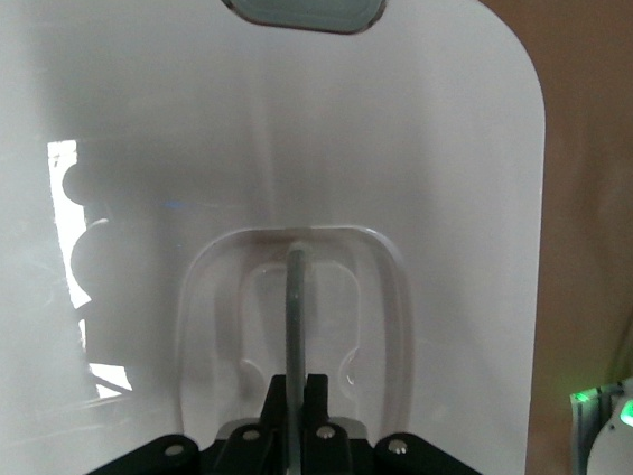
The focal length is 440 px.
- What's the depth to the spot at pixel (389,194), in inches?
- Looks like 8.6 in.
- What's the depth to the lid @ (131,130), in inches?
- Looks like 7.4 in.
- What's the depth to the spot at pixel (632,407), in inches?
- Looks like 22.3 in.
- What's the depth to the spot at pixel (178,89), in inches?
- Looks like 7.5 in.
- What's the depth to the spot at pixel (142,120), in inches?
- Looks like 7.4 in.
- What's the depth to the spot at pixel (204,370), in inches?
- Looks like 7.9 in.
